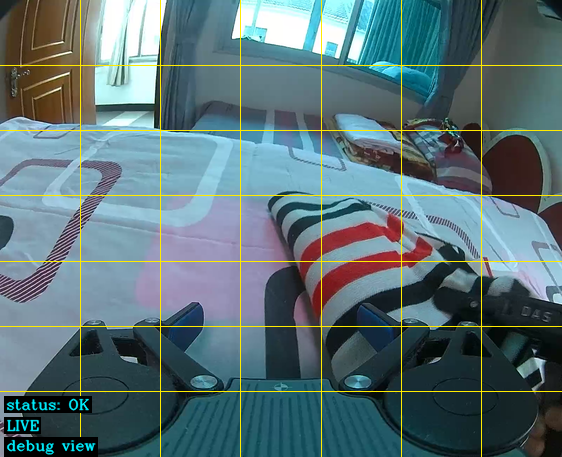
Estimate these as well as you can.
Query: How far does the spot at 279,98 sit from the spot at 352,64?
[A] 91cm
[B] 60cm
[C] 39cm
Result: B
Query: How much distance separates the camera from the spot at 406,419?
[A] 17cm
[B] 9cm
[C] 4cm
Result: C
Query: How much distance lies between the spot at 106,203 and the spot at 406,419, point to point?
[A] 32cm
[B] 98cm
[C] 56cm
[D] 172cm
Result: A
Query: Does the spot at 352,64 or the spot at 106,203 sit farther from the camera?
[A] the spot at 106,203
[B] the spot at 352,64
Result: B
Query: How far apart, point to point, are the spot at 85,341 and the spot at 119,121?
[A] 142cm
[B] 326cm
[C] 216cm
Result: B
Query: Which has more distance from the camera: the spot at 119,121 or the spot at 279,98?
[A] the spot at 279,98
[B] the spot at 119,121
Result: B
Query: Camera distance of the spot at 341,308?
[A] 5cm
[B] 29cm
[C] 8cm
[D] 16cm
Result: D
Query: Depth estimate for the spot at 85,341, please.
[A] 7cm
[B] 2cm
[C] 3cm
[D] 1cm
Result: A
